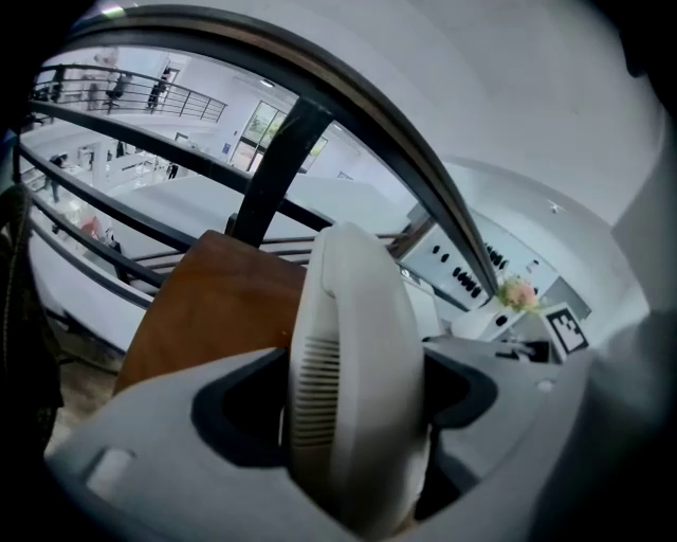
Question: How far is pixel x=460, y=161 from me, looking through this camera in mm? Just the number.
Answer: 2280

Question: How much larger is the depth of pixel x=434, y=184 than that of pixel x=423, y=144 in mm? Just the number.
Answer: 64

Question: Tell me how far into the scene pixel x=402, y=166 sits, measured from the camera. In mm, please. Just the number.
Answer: 292

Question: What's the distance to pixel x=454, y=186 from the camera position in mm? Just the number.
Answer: 330

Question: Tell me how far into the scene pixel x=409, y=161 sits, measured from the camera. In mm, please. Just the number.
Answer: 280

